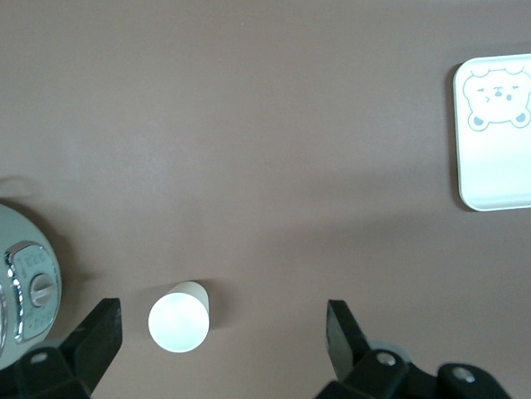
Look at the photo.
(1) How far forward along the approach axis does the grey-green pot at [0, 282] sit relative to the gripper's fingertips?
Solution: Roughly 21.7 centimetres.
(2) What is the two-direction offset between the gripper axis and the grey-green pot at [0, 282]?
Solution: It's 26.5 centimetres left and 6.4 centimetres down in the gripper's frame.
